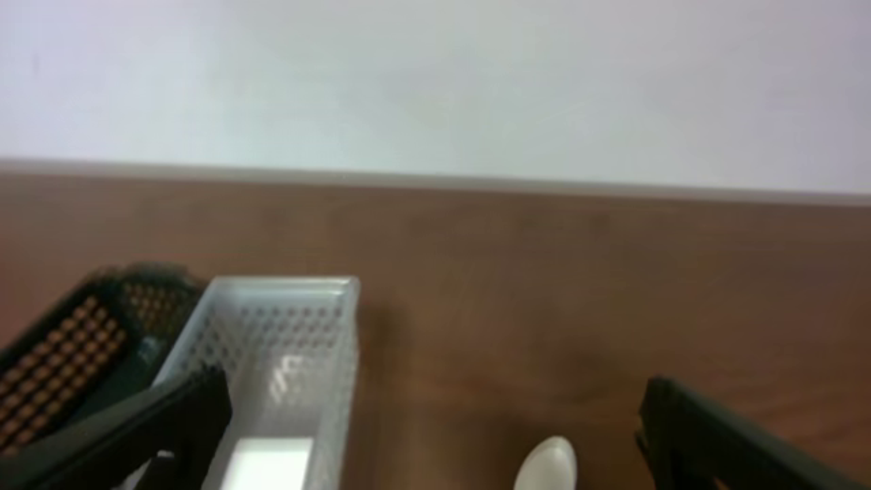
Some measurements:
Which side, left or right, should the arm veer to avoid clipping the black basket @ (x=86, y=358)?
(a) right (b) left
(a)
Which way should a virtual pan shift the view, left or right, so that the white basket @ (x=270, y=327) drifts toward the edge?
(a) left (b) right
(b)
Starting from the centre of the picture, which direction leads toward the black basket @ (x=86, y=358), left or right?
(a) left (b) right
(a)
